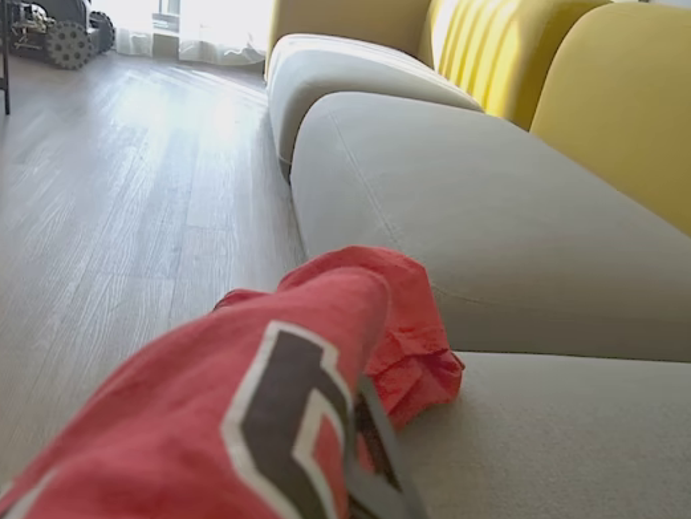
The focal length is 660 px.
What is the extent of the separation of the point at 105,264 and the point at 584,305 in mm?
1009

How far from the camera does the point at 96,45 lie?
342.0 cm

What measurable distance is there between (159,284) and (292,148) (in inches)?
27.77

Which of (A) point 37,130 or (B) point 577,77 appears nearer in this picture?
(B) point 577,77

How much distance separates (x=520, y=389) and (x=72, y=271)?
1.081 meters

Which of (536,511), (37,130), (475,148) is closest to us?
(536,511)

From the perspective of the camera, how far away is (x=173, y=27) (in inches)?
151.79

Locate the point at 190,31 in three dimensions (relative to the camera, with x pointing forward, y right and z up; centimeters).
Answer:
(388.4, -91.5, 133.7)

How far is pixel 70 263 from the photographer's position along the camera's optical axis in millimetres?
1372

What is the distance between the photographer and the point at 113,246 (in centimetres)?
147.9

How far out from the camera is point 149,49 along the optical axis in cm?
381.5

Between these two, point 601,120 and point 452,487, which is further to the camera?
point 601,120

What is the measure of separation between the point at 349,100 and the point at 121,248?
630 millimetres

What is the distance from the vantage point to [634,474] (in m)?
0.449

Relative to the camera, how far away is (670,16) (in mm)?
1367

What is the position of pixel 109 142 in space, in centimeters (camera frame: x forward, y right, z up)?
(217.9, -78.8, 38.7)

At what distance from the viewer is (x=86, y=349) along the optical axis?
1.100 metres

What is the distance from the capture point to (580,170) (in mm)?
1273

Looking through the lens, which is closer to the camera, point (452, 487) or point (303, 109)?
point (452, 487)

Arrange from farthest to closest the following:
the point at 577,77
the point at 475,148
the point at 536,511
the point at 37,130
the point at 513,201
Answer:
the point at 37,130 → the point at 577,77 → the point at 475,148 → the point at 513,201 → the point at 536,511

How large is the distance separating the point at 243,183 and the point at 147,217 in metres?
0.403

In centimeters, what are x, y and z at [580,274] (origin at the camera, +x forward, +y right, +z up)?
(80.4, 28.1, -1.9)

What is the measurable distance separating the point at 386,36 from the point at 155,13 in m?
1.636
